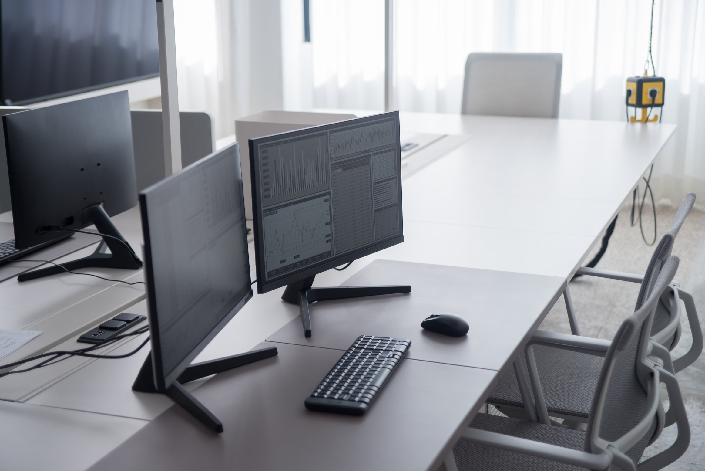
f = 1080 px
The distance separating the black keyboard at pixel [357, 376] and the monitor with charts on screen at pixel [326, 204] is roughly 0.4 meters.
From the black monitor stand at pixel [194, 375] to the black wireless mouse at pixel [446, 324] it is 0.5 meters.
